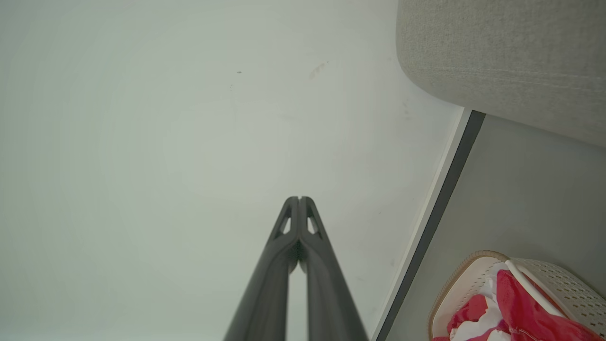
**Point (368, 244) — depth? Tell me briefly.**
Roughly 729 millimeters from the viewpoint.

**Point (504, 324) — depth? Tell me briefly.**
Roughly 369 millimeters from the viewpoint.

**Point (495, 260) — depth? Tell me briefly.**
Roughly 380 millimeters from the viewpoint.

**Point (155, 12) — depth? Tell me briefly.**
Roughly 427 millimeters from the viewpoint.

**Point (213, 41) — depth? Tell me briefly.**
Roughly 458 millimeters from the viewpoint.

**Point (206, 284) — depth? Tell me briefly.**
Roughly 770 millimeters from the viewpoint.

